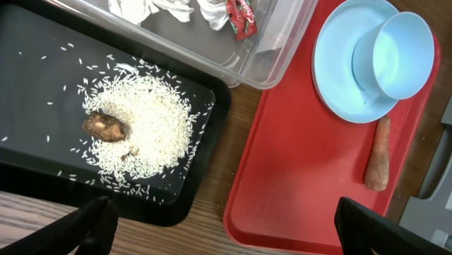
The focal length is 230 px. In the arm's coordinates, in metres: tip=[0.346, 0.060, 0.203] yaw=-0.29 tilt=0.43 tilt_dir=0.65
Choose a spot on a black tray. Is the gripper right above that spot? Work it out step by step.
Black tray: pixel (35, 35)
Where the gripper would land: (182, 135)
Gap right in the image ≈ -0.155 m
Gap up in the image ≈ 0.112 m
Image right, in the arm's axes = (cos(yaw), sin(yaw)) = (cos(-0.29), sin(-0.29)) = (0.958, -0.286)
Image up, in the arm's axes = (-sin(yaw), cos(yaw)) = (0.286, 0.958)
Move = gap right × image right + gap up × image up = -0.155 × (0.958, -0.286) + 0.112 × (0.286, 0.958) = (-0.116, 0.152) m
Goal = tip + move = (0.346, 0.060) + (-0.116, 0.152) = (0.230, 0.212) m
Distance to move = √((-0.116)² + 0.152²) = 0.191 m
Lined up (within 0.02 m)? 0.191 ≥ 0.02, so no
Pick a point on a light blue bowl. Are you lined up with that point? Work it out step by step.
Light blue bowl: pixel (358, 105)
Where the gripper would land: (182, 135)
Gap right in the image ≈ 0.280 m
Gap up in the image ≈ 0.042 m
Image right, in the arm's axes = (cos(yaw), sin(yaw)) = (cos(-0.29), sin(-0.29)) = (0.958, -0.286)
Image up, in the arm's axes = (-sin(yaw), cos(yaw)) = (0.286, 0.958)
Move = gap right × image right + gap up × image up = 0.280 × (0.958, -0.286) + 0.042 × (0.286, 0.958) = (0.280, -0.040) m
Goal = tip + move = (0.346, 0.060) + (0.280, -0.040) = (0.626, 0.020) m
Distance to move = √(0.280² + (-0.040)²) = 0.283 m
Lined up (within 0.02 m)? 0.283 ≥ 0.02, so no
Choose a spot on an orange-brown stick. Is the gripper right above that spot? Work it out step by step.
Orange-brown stick: pixel (377, 171)
Where the gripper would land: (182, 135)
Gap right in the image ≈ 0.311 m
Gap up in the image ≈ -0.064 m
Image right, in the arm's axes = (cos(yaw), sin(yaw)) = (cos(-0.29), sin(-0.29)) = (0.958, -0.286)
Image up, in the arm's axes = (-sin(yaw), cos(yaw)) = (0.286, 0.958)
Move = gap right × image right + gap up × image up = 0.311 × (0.958, -0.286) + (-0.064) × (0.286, 0.958) = (0.280, -0.150) m
Goal = tip + move = (0.346, 0.060) + (0.280, -0.150) = (0.626, -0.090) m
Distance to move = √(0.280² + (-0.150)²) = 0.318 m
Lined up (within 0.02 m)? 0.318 ≥ 0.02, so no
